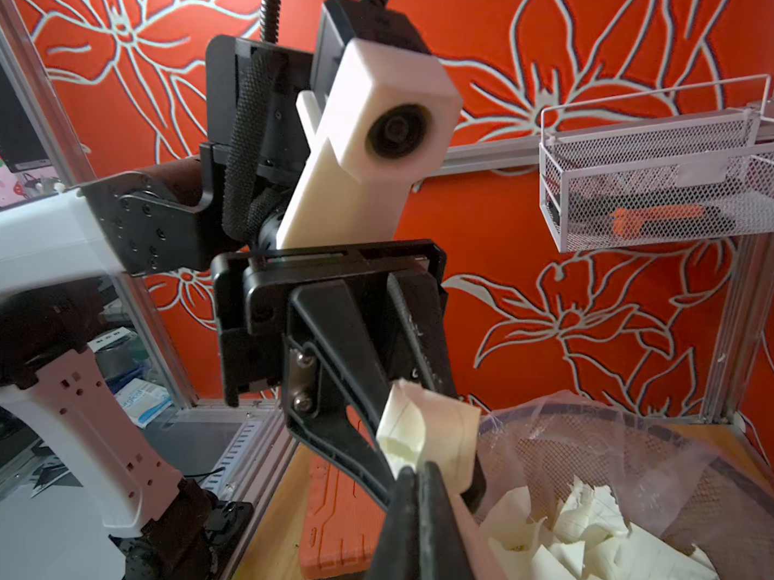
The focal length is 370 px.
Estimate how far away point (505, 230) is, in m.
0.56
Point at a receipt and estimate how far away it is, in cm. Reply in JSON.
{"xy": [429, 426], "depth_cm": 10.0}
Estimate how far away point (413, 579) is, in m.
0.06
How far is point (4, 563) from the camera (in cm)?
53.9
